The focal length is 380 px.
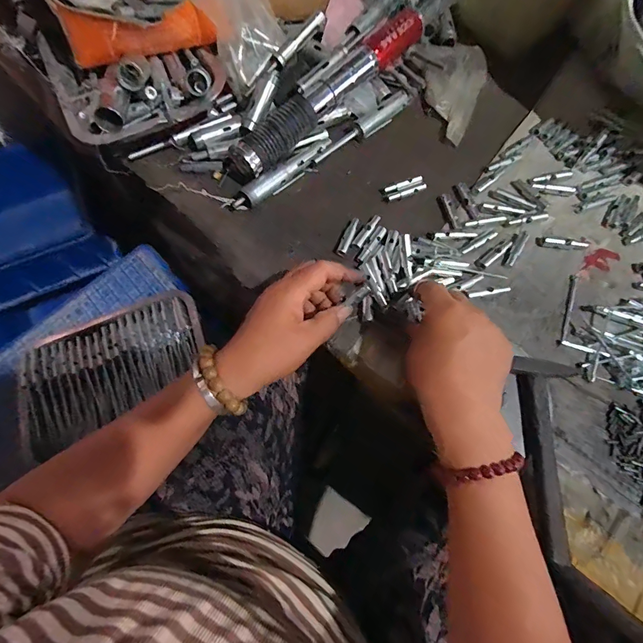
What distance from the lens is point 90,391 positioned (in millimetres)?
528

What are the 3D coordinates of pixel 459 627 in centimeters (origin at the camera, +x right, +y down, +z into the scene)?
(9.7, 21.4, 26.5)

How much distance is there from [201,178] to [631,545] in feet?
1.91

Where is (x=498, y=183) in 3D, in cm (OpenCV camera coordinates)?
(22.4, -17.4, 48.1)

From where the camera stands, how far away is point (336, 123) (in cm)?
50.6

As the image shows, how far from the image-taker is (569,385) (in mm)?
385

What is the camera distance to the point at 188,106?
438mm

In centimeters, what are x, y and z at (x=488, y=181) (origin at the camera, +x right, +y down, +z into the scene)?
(21.1, -17.7, 48.0)

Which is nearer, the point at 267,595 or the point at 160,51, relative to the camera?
the point at 267,595

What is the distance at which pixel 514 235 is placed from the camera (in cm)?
45.0

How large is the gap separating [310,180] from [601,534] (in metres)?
0.47

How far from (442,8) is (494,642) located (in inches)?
27.47

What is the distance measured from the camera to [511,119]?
1.711 ft

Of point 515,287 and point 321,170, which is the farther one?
point 321,170

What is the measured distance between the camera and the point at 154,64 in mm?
446

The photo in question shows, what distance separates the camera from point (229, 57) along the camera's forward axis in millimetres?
473

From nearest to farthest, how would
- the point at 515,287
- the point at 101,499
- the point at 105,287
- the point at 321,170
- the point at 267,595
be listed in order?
the point at 101,499
the point at 267,595
the point at 515,287
the point at 321,170
the point at 105,287

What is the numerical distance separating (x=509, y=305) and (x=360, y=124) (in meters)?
0.29

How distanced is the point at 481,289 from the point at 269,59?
0.39m

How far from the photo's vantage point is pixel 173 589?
0.27 metres

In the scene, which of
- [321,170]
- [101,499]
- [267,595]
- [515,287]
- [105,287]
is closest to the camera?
[101,499]

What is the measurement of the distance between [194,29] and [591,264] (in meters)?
0.53

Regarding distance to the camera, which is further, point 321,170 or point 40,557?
point 321,170
